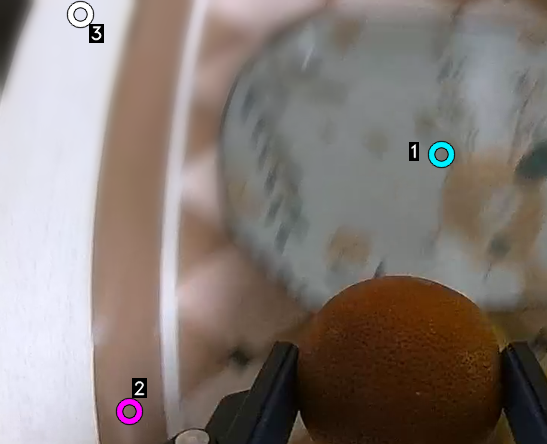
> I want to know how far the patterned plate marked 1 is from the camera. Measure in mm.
The patterned plate marked 1 has a depth from the camera of 241 millimetres.
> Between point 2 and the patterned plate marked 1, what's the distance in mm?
The distance of point 2 from the patterned plate marked 1 is about 222 millimetres.
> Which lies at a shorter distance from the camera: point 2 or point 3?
Of point 2 and point 3, the one in front from the camera's view is point 2.
